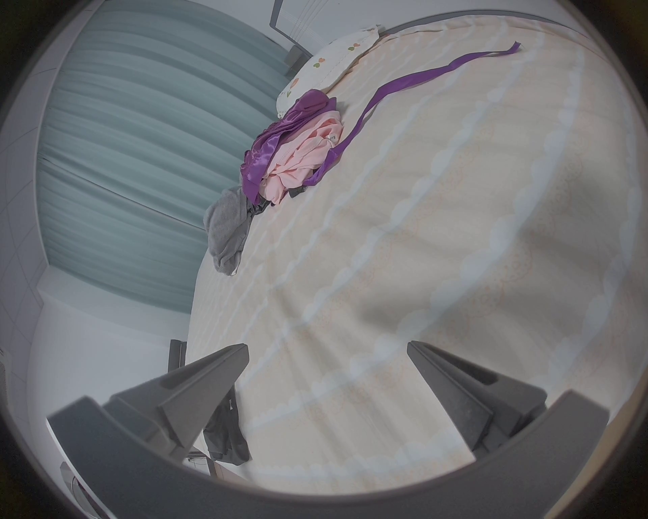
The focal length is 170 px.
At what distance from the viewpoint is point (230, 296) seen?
0.413 meters

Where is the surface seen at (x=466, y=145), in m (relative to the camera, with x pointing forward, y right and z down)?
(0.105, 0.121, -0.096)

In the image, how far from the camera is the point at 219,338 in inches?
16.03

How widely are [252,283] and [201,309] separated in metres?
0.646

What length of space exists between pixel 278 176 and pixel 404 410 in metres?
0.383

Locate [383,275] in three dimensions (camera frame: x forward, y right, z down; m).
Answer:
(0.136, 0.048, 0.012)

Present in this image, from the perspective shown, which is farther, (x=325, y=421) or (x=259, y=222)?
(x=259, y=222)

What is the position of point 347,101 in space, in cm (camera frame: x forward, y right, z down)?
(28.3, 4.8, -32.7)

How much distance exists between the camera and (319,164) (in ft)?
0.824

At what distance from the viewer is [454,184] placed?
0.358 ft

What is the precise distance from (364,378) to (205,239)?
1.982m

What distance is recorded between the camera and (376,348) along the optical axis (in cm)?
11.9

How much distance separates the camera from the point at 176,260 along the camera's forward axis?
162.7cm

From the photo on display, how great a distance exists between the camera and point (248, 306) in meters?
0.310

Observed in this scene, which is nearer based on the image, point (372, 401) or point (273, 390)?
point (372, 401)

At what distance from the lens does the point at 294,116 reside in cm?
25.0

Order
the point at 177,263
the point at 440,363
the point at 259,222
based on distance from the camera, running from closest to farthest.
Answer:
1. the point at 440,363
2. the point at 259,222
3. the point at 177,263

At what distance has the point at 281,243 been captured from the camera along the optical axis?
0.285m

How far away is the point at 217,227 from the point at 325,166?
0.356 m

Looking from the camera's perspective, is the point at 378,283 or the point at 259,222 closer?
the point at 378,283

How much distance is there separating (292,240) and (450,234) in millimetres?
207

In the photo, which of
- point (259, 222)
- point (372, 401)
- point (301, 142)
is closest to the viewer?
point (372, 401)

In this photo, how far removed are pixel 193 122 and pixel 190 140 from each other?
14.2 cm
